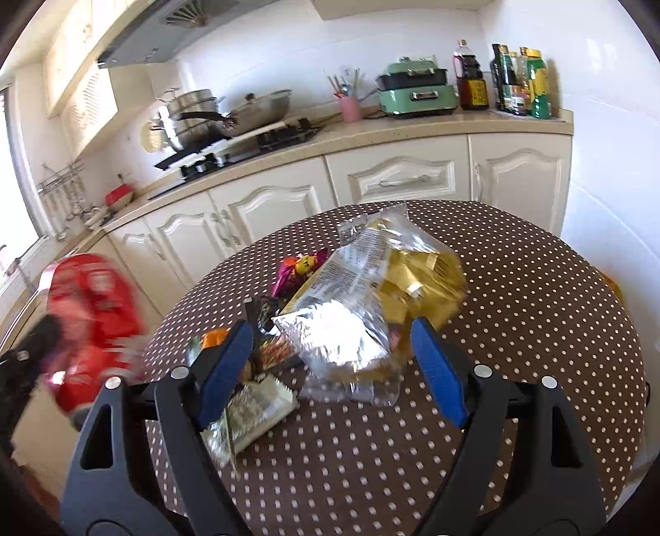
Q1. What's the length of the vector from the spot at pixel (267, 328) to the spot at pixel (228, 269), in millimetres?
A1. 169 mm

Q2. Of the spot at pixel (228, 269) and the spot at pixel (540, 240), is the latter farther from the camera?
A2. no

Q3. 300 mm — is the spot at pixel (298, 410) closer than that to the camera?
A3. yes

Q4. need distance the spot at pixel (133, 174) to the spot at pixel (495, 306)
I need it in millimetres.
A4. 2071 mm

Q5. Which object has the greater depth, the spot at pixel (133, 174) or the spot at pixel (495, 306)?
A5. the spot at pixel (133, 174)

